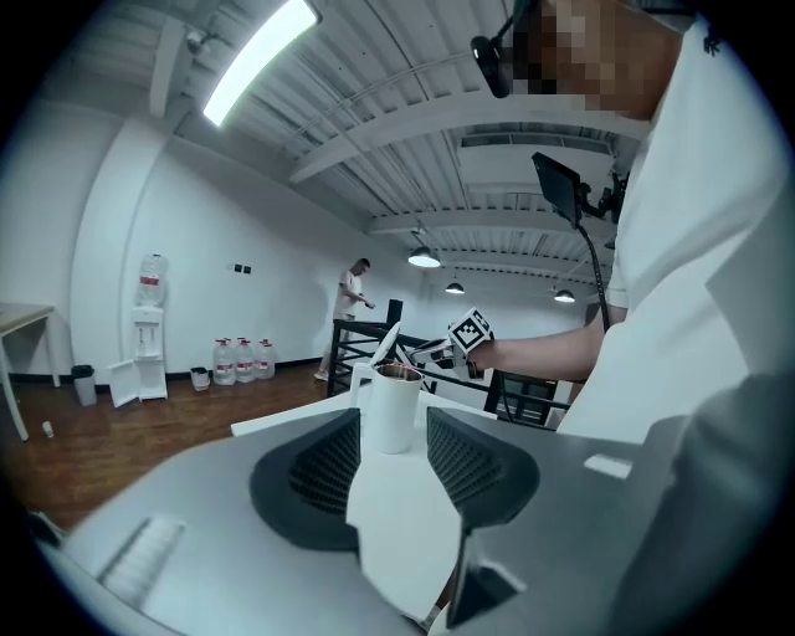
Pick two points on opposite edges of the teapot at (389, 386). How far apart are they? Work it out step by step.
True size: about 18.7 cm
Endpoints: (350, 380), (419, 392)
Size in pixels = sqrt((419 - 350)^2 + (392 - 380)^2) = 70 px
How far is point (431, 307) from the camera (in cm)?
517.3
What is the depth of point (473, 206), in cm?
254.9
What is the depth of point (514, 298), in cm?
418.6
